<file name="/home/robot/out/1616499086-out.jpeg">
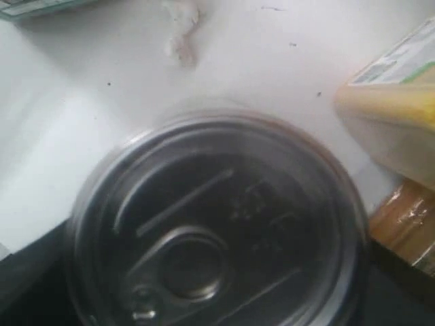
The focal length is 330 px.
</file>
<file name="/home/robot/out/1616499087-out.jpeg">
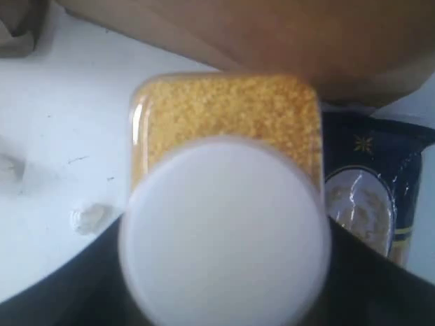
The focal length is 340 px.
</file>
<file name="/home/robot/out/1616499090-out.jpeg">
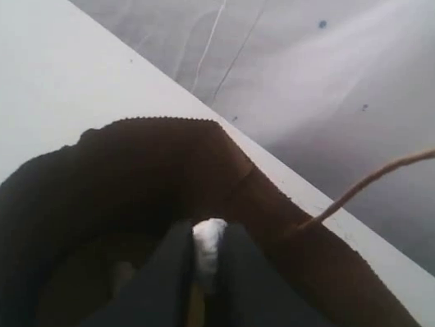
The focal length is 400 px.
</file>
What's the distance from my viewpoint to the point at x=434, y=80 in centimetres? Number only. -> 48.3
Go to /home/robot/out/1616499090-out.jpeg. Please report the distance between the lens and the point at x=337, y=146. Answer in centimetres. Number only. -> 60.7
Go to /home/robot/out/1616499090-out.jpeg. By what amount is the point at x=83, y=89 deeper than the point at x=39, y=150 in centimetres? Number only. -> 7.1
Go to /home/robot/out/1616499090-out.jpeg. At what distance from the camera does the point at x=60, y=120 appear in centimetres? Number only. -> 47.1
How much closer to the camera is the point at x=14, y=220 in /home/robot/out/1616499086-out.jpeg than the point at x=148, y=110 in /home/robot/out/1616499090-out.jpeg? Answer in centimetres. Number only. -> 27.8
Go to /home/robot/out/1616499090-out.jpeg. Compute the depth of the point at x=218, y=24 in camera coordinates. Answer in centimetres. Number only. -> 60.3
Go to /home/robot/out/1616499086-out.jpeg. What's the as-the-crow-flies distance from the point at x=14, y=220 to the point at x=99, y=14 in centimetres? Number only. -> 16.1
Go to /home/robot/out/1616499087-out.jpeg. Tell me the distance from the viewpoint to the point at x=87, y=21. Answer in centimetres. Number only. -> 24.3
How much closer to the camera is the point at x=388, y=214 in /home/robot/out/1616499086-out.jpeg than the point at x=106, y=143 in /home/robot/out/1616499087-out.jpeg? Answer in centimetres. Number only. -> 3.5
